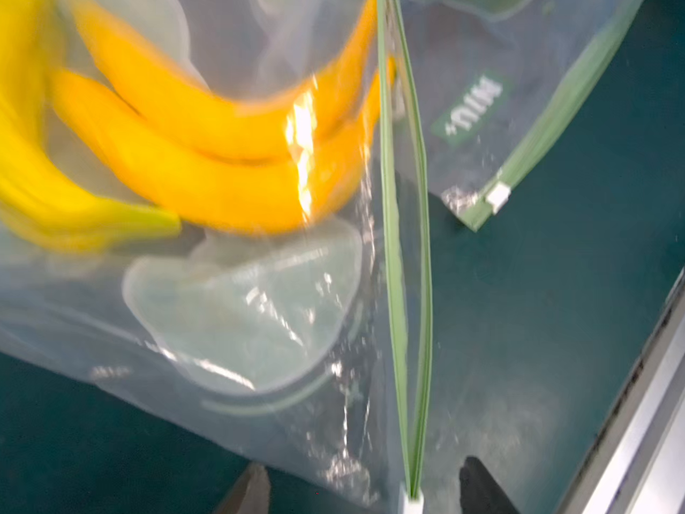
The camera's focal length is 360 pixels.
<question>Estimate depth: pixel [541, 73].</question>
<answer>Roughly 25.9 centimeters</answer>
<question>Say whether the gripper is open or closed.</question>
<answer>The gripper is open.</answer>
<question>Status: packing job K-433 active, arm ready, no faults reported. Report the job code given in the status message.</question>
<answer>The job code is K-433.</answer>
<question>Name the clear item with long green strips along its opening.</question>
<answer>A plastic zip bag</answer>
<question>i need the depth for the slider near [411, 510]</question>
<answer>Roughly 16.1 centimeters</answer>
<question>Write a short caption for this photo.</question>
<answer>Yellow fruit in a clear zip bag</answer>
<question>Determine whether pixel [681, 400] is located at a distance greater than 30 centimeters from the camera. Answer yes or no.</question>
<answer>No</answer>
